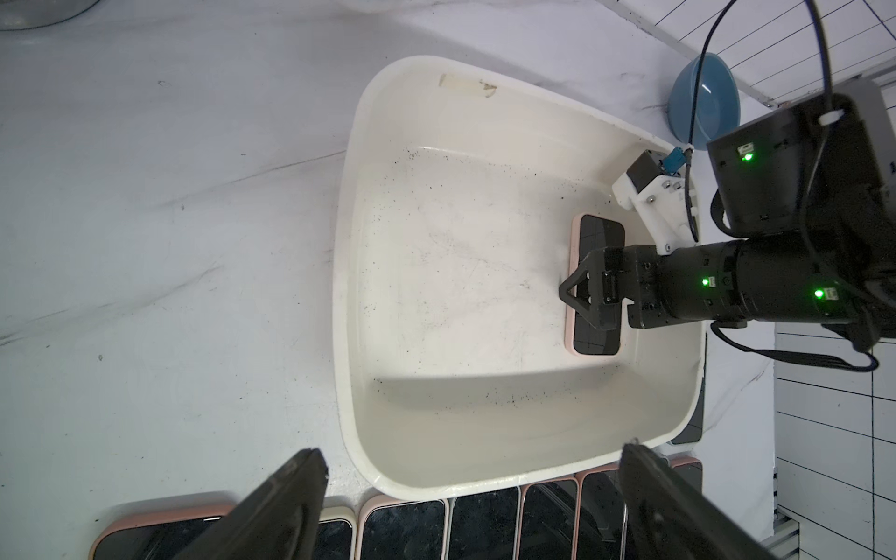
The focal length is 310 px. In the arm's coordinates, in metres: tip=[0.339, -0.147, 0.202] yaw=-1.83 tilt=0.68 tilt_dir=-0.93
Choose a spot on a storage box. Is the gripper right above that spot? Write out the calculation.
Storage box: at (346, 291)
Where the gripper would land: (360, 356)
Gap right in the picture ≈ -0.020 m
Gap up in the picture ≈ 0.048 m
Picture right, in the arm's axes = (cos(yaw), sin(yaw)) = (cos(-1.83), sin(-1.83)) = (-0.256, -0.967)
Picture up, in the arm's axes = (-sin(yaw), cos(yaw)) = (0.967, -0.256)
Move = gap right × picture right + gap up × picture up = -0.020 × (-0.256, -0.967) + 0.048 × (0.967, -0.256) = (0.052, 0.007) m
New position = tip + move = (0.339, -0.147) + (0.052, 0.007) = (0.391, -0.140) m
Length of the move = √(0.052² + 0.007²) = 0.052 m
Lined up (within 0.02 m)? 0.052 ≥ 0.02, so no
